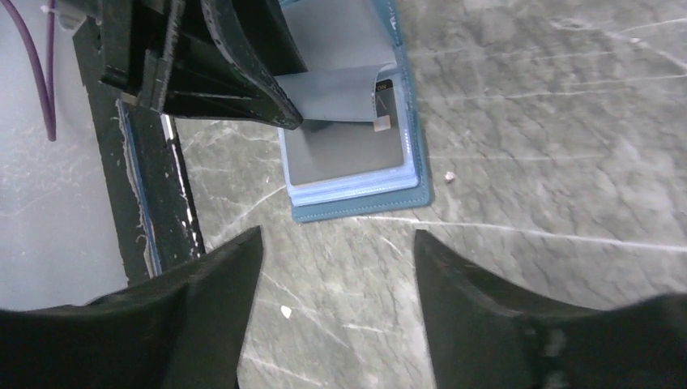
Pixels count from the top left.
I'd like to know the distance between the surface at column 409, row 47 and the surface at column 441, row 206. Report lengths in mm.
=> 102
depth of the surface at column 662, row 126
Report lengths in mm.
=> 164
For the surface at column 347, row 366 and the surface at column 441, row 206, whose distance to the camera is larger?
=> surface at column 347, row 366
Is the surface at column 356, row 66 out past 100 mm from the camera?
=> Yes.
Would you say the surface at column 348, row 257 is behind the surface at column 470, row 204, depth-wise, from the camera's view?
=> Yes.
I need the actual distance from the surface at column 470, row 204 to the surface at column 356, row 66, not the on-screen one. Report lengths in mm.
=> 116
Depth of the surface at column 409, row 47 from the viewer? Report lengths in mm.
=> 221
